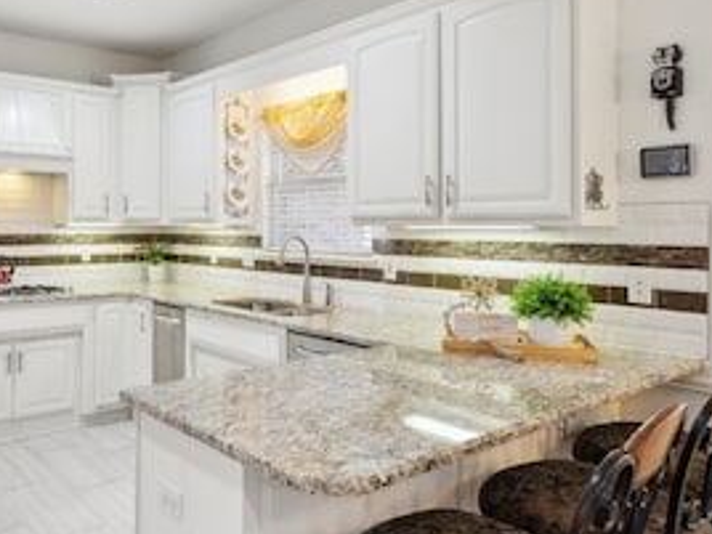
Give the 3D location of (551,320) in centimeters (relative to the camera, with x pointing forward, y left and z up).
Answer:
(249, -63, -18)

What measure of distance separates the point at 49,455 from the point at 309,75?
8.76 feet

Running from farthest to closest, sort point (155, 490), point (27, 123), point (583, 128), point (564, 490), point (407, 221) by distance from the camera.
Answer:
point (27, 123) > point (407, 221) > point (583, 128) > point (564, 490) > point (155, 490)

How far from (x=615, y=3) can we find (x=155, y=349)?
3115 mm

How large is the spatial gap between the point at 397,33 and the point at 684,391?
179 centimetres

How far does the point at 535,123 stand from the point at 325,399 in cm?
147

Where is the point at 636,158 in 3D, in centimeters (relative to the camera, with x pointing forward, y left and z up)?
(267, -97, 42)

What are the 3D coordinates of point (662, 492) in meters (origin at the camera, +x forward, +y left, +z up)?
(1.99, -0.76, -0.59)

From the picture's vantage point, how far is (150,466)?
60.4 inches

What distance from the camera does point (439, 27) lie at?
2810mm

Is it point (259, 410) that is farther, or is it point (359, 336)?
point (359, 336)

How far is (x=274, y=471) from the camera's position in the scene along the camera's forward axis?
1.19 metres

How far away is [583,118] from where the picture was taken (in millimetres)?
2533

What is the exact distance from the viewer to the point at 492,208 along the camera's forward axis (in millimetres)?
2720

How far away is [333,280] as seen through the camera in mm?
3841

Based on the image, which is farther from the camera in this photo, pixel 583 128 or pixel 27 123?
pixel 27 123

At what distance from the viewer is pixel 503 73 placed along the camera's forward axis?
8.70 ft

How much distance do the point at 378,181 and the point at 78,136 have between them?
235 cm

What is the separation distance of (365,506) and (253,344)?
188cm

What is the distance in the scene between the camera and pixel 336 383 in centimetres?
186

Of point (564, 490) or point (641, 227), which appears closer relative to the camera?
point (564, 490)

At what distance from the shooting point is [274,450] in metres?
1.26

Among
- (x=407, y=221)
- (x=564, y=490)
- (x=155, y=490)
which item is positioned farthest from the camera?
(x=407, y=221)
